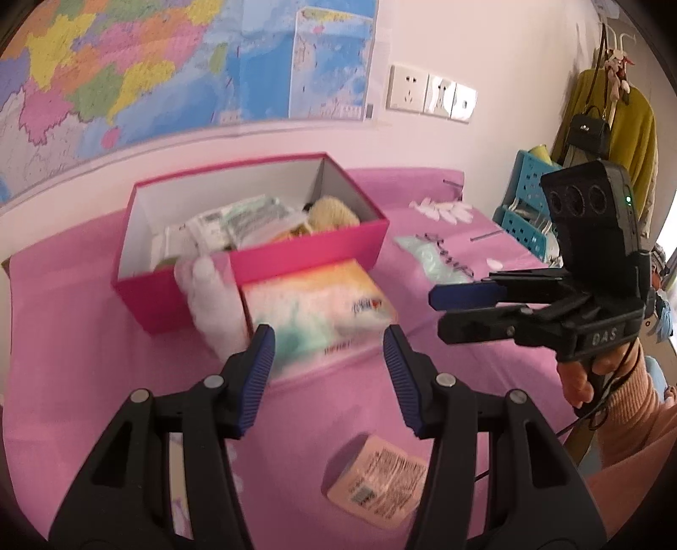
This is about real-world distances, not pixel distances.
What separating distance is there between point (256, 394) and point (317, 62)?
0.409 m

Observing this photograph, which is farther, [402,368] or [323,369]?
[323,369]

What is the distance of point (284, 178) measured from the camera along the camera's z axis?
366 mm

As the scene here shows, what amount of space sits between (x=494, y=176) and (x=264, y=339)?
0.826 meters

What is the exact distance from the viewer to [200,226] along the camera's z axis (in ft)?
0.920

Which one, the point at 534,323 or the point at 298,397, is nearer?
the point at 534,323

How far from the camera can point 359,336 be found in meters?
0.216

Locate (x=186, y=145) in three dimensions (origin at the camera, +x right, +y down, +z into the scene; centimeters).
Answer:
(-20.3, -17.3, 30.5)

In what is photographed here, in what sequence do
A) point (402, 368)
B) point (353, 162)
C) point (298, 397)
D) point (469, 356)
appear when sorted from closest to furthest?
point (402, 368) < point (298, 397) < point (469, 356) < point (353, 162)

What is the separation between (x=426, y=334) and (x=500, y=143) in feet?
2.106

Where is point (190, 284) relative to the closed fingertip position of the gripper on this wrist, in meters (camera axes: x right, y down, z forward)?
(-0.093, -0.022, 0.029)

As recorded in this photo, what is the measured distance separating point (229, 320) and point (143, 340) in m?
0.135

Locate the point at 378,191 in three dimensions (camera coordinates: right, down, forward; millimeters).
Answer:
(97, -142, 479)

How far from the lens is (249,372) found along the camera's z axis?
3.03 inches

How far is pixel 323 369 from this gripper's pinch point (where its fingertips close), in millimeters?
115

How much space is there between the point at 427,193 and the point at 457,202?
0.078m

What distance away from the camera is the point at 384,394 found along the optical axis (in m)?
0.219

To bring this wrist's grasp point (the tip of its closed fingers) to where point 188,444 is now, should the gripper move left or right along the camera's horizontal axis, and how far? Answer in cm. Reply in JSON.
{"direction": "left", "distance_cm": 3.3}

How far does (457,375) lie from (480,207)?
677 mm

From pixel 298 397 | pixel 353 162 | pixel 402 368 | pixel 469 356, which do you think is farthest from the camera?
pixel 353 162

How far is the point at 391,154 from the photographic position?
1.526ft

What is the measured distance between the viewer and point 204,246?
25.9cm

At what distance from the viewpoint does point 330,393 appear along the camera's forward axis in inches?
8.53

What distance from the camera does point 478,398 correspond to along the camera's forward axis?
6.3 centimetres

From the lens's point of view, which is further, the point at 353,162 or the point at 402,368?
the point at 353,162

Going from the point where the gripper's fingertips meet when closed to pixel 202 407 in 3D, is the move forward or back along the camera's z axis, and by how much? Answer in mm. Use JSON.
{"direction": "back", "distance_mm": 73}

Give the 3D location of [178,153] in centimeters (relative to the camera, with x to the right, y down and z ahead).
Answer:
(-21.7, -16.3, 30.8)
